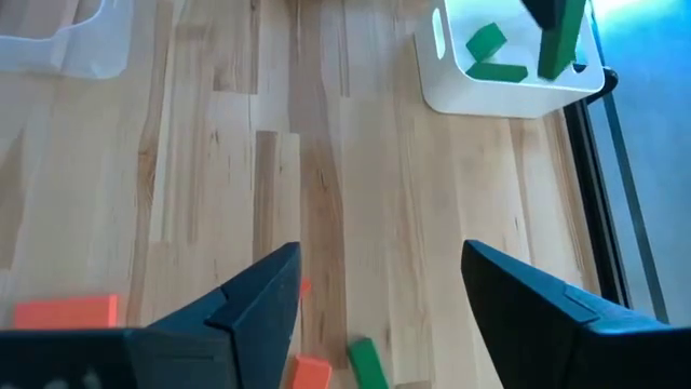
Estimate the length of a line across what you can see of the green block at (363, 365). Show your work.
Real size ≈ 2.6 cm
Opposite edges: (353, 369), (380, 361)
Apparent size = √((380 - 353)² + (369 - 361)²) = 28 px
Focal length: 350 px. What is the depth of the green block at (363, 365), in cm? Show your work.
Distance = focal length · real size / apparent size = 350 · 2.6 / 28 = 32.5 cm
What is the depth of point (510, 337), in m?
0.08
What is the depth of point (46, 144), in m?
0.30
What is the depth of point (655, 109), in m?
1.89
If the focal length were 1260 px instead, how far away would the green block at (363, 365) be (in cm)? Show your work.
Distance = focal length · real size / apparent size = 1260 · 2.6 / 28 = 117.0 cm
